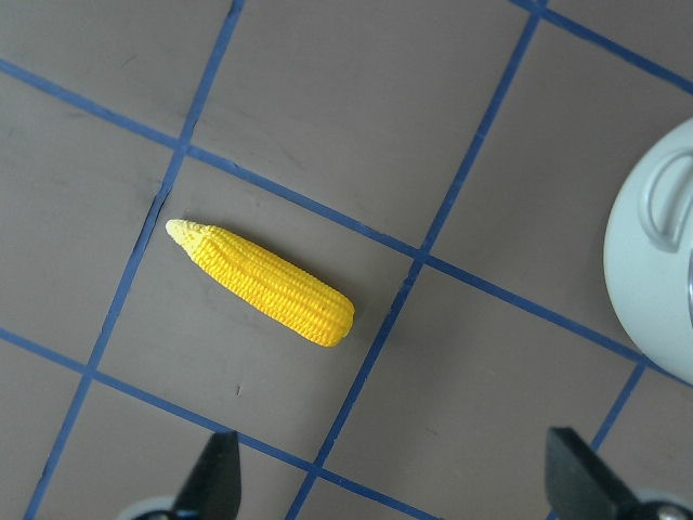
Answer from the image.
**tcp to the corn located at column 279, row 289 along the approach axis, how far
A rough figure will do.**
Close to 27 cm.

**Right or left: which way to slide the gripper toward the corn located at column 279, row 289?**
The answer is left.

